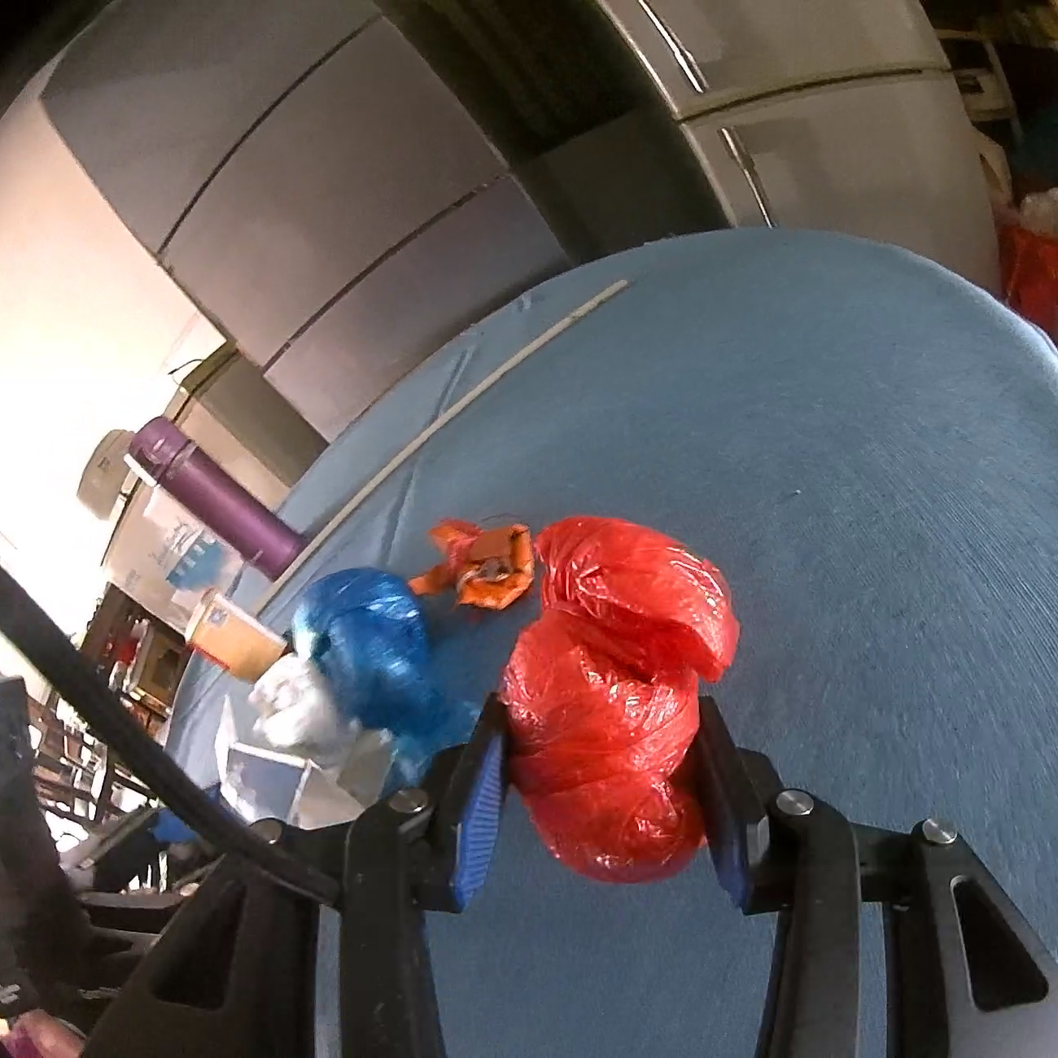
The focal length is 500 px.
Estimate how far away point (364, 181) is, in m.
0.508
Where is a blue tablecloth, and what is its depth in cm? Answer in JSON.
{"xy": [872, 529], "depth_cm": 18.5}
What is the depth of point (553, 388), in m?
0.395
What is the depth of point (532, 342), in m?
0.484
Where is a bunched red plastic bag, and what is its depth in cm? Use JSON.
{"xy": [611, 692], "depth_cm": 9.9}
